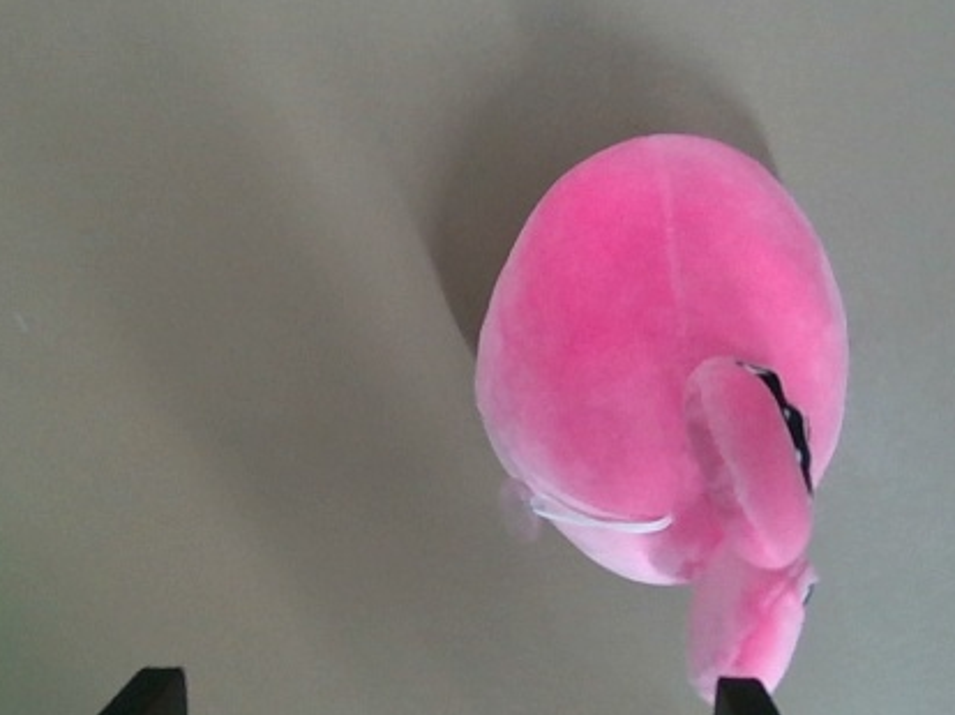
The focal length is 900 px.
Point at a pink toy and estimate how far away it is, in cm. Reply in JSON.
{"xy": [663, 370], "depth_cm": 29.4}
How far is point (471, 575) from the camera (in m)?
0.508
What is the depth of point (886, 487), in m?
0.455
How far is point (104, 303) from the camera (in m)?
0.445
